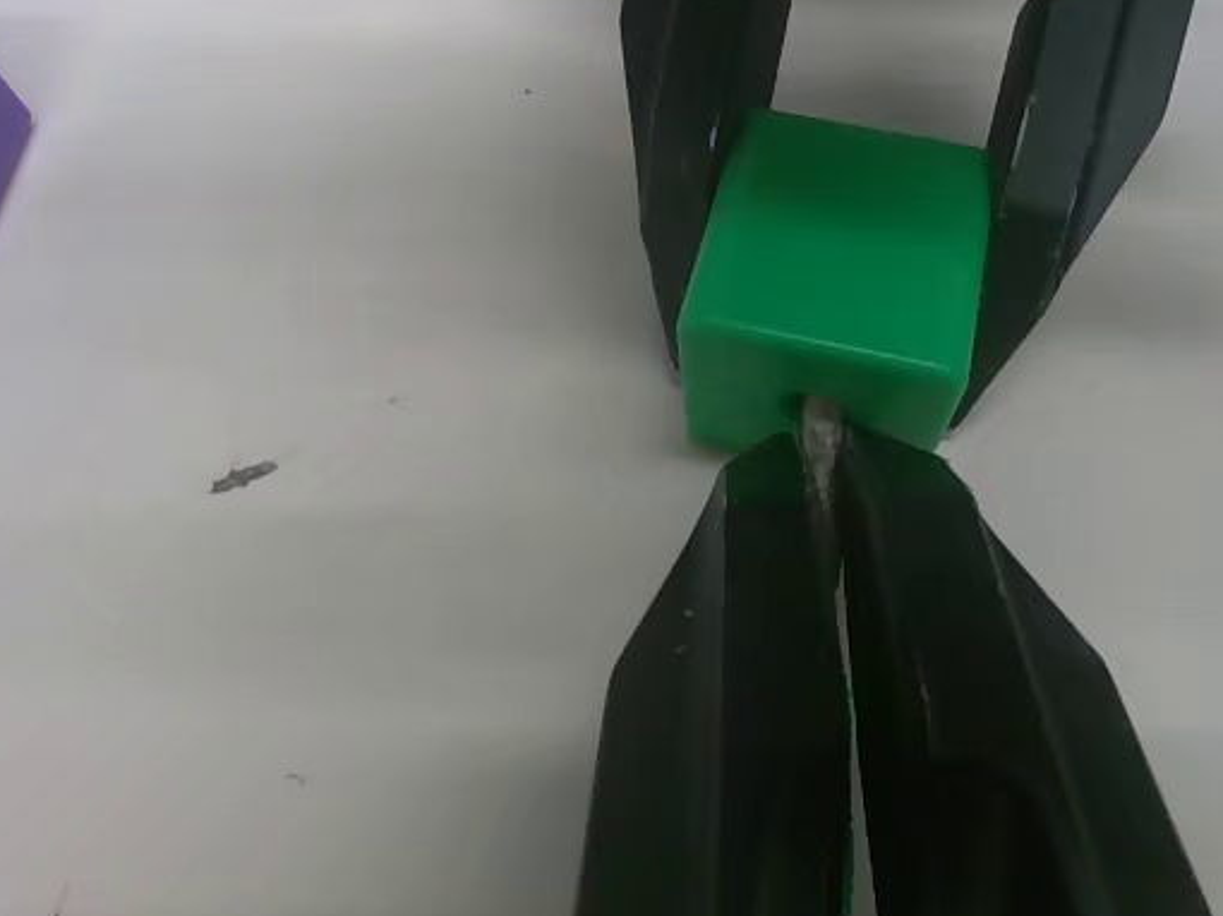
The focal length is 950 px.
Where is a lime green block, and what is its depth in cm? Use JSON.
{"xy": [838, 279], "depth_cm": 9.2}
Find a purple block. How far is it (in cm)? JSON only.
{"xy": [10, 137], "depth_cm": 13.7}
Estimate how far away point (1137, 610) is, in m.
0.100
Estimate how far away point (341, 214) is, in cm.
13.2
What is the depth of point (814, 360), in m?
0.089
